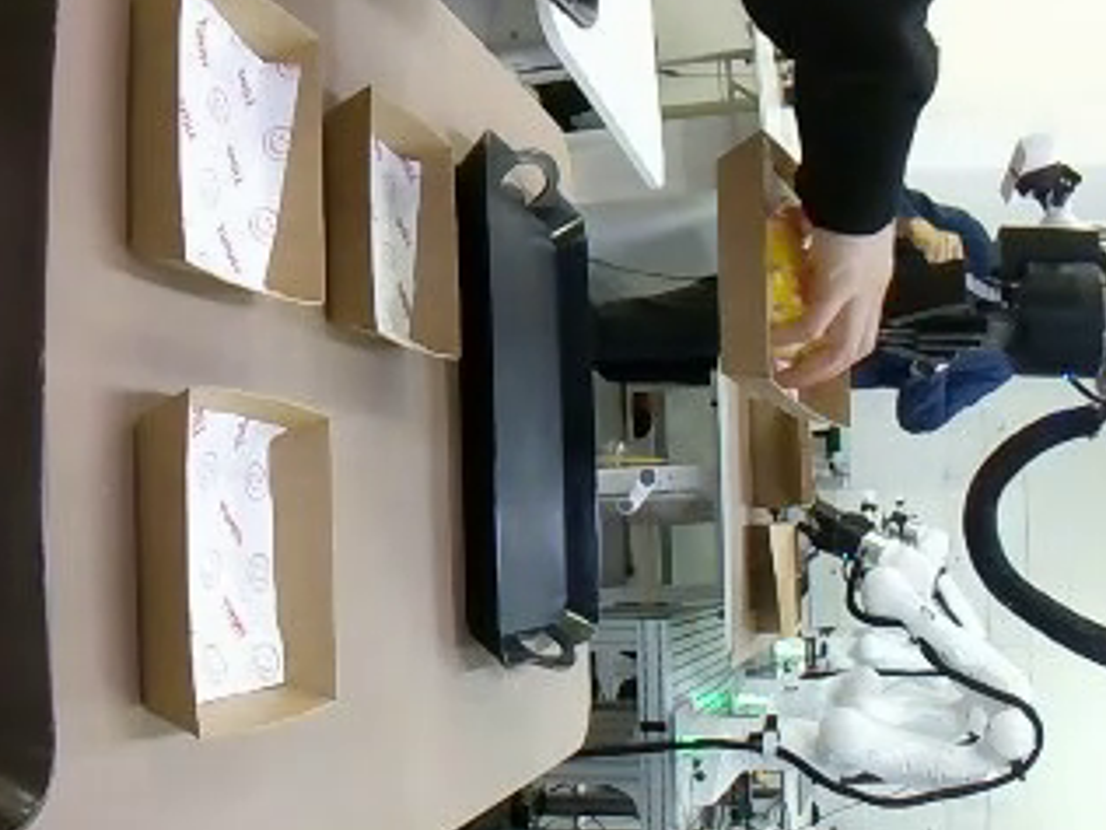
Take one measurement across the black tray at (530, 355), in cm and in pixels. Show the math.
True size ≈ 40.1 cm
Edge pixels: (520, 151), (534, 659)
Size in pixels = sqrt((534 - 520)^2 + (659 - 151)^2) = 508 px
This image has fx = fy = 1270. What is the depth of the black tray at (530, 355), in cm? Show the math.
Distance = focal length * true size / size in pixels = 1270 * 40.1 / 508 = 100.2 cm
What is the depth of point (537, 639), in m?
0.994
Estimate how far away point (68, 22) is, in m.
0.451
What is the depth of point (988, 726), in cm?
239.5
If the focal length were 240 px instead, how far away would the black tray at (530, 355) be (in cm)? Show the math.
Distance = focal length * true size / size in pixels = 240 * 40.1 / 508 = 18.9 cm
